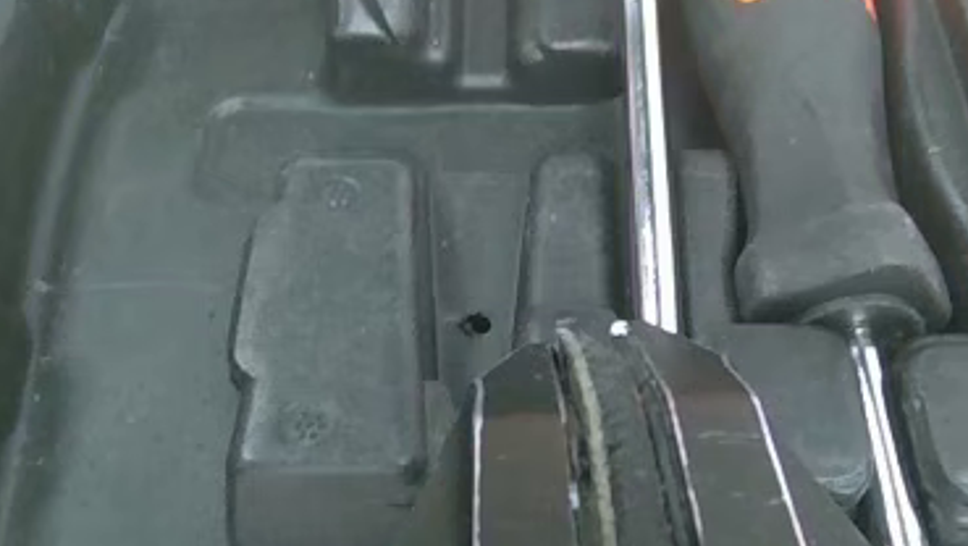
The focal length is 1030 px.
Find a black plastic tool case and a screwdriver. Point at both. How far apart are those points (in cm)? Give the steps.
Black plastic tool case: pixel (205, 148), depth ~ 14.7 cm
Screwdriver: pixel (783, 32), depth ~ 13.1 cm
Gap in the image plane ~ 8.0 cm
Depth gap = 14.7 - 13.1 = 1.6 cm
Distance = sqrt(gap in the image plane**2 + depth gap**2) = sqrt(8.0**2 + 1.6**2) = 8.2 cm
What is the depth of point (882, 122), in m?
0.125
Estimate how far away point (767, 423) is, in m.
0.078
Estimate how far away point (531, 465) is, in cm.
6.9
